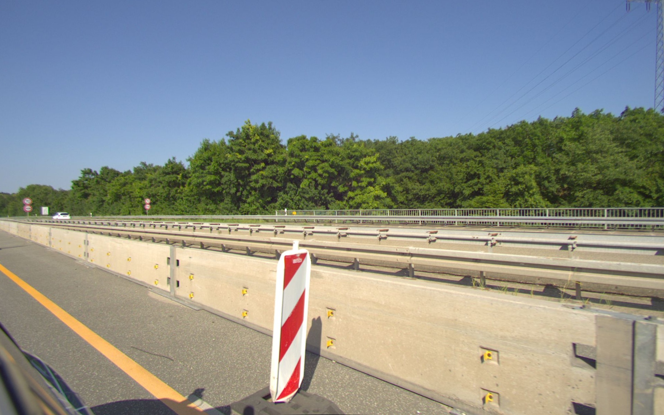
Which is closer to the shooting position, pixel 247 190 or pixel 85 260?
pixel 85 260

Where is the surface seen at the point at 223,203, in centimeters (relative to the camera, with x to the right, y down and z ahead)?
(-1223, -30, 4078)

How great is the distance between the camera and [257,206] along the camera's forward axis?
36289 millimetres

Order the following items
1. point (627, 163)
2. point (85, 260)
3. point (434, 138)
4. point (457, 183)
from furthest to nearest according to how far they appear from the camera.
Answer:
point (434, 138) → point (457, 183) → point (627, 163) → point (85, 260)

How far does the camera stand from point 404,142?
54961 mm

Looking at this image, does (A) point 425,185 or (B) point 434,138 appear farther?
(B) point 434,138

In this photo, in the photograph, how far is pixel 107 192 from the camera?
2594 inches

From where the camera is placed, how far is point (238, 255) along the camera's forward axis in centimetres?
1049

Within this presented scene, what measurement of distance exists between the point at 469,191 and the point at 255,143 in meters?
22.5

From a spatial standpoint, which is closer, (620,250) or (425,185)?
(620,250)

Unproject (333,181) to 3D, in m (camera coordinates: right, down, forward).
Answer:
(0.67, -2.33, 32.77)

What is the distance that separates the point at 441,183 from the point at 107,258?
34.3 m

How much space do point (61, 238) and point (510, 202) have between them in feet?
113

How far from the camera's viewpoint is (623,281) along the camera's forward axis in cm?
439

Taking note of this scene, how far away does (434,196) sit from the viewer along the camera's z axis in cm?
3805

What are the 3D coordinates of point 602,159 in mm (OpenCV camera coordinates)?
(23197, -3800, 29058)

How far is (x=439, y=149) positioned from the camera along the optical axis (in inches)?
1881

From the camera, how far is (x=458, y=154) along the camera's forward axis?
42.5 metres

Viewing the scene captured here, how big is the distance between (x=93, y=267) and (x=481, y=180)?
109 ft

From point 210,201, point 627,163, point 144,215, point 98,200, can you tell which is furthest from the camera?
point 98,200

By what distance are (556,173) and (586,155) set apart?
2.70 m

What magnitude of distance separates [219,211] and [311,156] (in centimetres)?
1452

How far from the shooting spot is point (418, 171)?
145 ft
